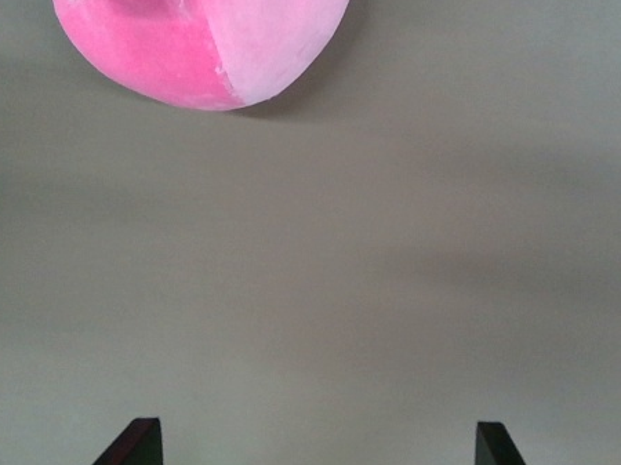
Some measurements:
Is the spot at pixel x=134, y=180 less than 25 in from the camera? Yes
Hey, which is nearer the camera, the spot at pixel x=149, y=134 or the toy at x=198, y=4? toy at x=198, y=4
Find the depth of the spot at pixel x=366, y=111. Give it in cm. 44.8
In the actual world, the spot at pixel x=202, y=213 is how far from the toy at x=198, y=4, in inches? 9.1
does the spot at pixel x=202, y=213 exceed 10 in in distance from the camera Yes
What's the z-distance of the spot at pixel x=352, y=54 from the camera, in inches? 16.9
